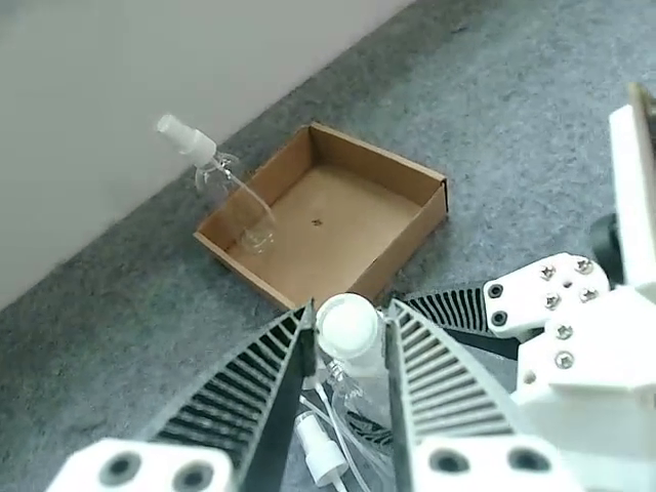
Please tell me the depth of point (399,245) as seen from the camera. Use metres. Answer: 0.346 metres
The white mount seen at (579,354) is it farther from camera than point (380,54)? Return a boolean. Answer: False
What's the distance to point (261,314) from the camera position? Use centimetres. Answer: 37.9 centimetres
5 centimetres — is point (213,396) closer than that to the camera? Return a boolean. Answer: False
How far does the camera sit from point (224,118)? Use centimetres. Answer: 52.1 centimetres
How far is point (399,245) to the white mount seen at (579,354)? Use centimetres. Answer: 23.3 centimetres
